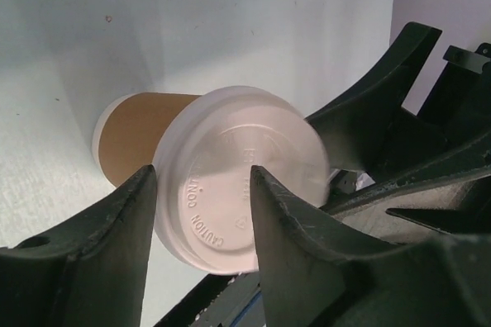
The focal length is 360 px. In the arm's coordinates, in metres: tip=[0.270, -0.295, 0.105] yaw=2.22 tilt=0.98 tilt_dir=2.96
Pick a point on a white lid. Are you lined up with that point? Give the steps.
White lid: at (239, 129)
Spot straight below the gripper: (202, 172)
Offset right in the picture ≈ 0.015 m
Offset up in the picture ≈ 0.018 m
Picture right, in the arm's axes = (cos(yaw), sin(yaw)) = (cos(2.22), sin(2.22)) = (-0.605, 0.797)
Picture up, in the arm's axes = (-sin(yaw), cos(yaw)) = (-0.797, -0.605)
Move = offset right × picture right + offset up × picture up = 0.015 × (-0.605, 0.797) + 0.018 × (-0.797, -0.605) = (-0.023, 0.001) m
New position = tip + move = (0.270, -0.295) + (-0.023, 0.001) = (0.247, -0.294) m
Distance to move = √((-0.023)² + 0.001²) = 0.023 m
Lined up (within 0.02 m)? 0.023 ≥ 0.02, so no
